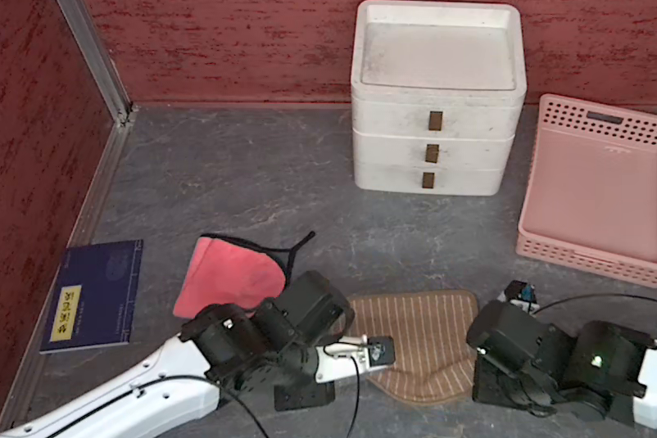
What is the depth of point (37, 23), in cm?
97.9
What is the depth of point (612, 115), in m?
1.14
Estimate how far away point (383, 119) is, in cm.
95.8
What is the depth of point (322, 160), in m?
1.15
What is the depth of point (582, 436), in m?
0.83
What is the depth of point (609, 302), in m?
0.96
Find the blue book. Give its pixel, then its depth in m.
(93, 304), 0.943 m
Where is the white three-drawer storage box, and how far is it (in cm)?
(438, 88), 91.5 cm
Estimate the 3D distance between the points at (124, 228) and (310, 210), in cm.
33.0
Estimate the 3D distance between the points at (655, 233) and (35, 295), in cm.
106.9
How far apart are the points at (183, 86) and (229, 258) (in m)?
0.43
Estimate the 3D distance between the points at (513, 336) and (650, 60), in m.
0.82
